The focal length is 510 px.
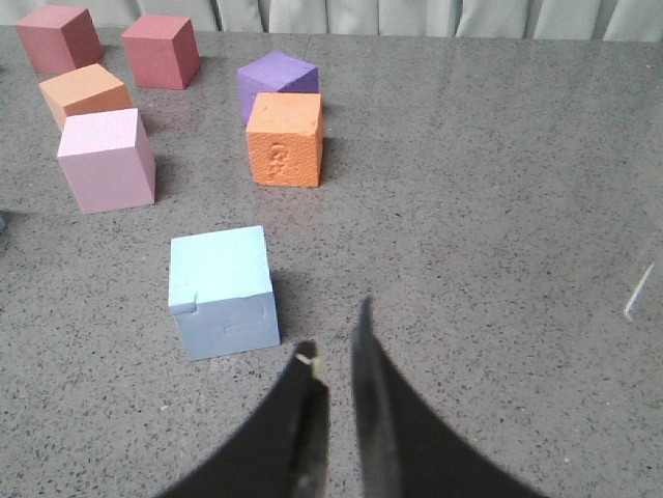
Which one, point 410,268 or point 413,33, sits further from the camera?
point 413,33

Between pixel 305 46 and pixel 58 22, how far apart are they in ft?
0.957

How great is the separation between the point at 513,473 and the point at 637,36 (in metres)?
0.620

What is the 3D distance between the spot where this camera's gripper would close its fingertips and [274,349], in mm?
240

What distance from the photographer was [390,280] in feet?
1.274

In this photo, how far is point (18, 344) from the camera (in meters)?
0.354

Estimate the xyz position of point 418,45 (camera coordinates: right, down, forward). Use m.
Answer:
(0.117, -0.250, 0.669)

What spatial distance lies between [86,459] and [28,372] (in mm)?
80

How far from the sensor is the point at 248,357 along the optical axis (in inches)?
13.56

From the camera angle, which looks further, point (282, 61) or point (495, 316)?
point (282, 61)

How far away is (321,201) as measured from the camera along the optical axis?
45.4cm

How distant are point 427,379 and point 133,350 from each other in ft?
0.651

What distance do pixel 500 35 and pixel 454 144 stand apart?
264 millimetres

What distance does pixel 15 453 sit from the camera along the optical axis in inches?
11.85

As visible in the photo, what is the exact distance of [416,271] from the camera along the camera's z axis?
395mm

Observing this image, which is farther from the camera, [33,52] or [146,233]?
[33,52]

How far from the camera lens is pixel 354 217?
0.439 m

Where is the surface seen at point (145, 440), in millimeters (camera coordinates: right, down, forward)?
(-108, 120, 305)

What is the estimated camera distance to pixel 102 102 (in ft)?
1.569

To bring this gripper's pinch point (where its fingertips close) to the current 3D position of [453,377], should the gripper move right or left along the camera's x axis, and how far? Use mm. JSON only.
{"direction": "right", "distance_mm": 78}

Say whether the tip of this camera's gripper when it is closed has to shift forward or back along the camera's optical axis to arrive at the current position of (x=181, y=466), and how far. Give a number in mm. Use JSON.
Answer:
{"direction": "forward", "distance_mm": 178}

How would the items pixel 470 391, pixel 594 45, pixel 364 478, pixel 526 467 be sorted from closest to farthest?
pixel 364 478, pixel 526 467, pixel 470 391, pixel 594 45

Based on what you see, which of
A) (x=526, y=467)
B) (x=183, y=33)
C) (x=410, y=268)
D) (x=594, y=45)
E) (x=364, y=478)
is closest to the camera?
(x=364, y=478)

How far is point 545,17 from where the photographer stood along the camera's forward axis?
25.95 inches

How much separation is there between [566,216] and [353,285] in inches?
7.74

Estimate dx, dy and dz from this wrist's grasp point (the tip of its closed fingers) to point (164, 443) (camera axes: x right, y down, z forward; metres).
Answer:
(-0.100, 0.090, 0.187)

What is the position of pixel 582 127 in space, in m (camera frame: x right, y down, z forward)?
(0.261, -0.113, 0.528)
